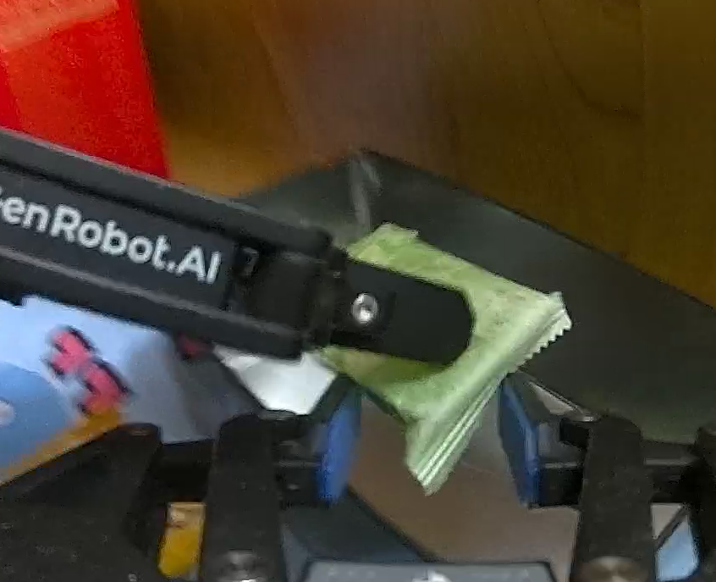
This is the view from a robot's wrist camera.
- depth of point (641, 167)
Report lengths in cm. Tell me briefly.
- That's 22.5 cm.
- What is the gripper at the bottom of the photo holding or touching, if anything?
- A small green wrapped packet
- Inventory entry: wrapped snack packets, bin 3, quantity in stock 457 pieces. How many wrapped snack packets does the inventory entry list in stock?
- The entry lists 457 pieces in stock.
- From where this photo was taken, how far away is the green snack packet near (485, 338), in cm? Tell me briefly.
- About 13.7 cm.
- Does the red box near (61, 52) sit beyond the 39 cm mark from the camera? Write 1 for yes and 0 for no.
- 0
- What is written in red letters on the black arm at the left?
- The letters are white, not red.
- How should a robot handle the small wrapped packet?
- Grip it gently so the wrapper doesn't tear and the contents aren't crushed.
